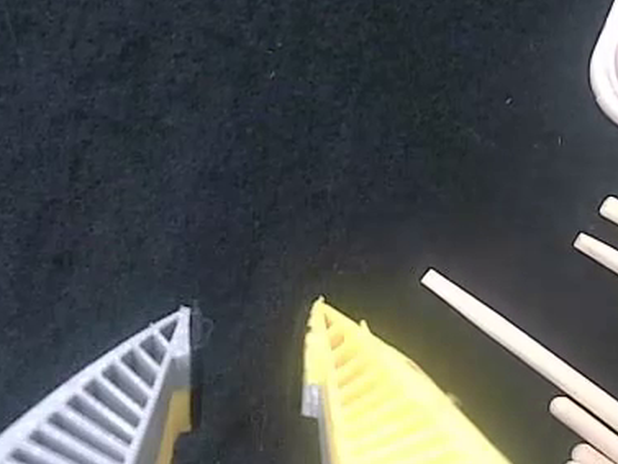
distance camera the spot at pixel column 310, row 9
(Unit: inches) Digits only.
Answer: 8.6
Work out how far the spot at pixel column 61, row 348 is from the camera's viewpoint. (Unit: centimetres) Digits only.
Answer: 18.6
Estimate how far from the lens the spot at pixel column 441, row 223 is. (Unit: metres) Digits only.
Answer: 0.200
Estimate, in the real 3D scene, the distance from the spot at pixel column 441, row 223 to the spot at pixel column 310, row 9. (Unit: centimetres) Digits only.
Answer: 7.4
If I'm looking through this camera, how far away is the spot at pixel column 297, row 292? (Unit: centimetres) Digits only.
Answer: 19.3
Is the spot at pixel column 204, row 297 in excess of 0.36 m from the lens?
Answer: No
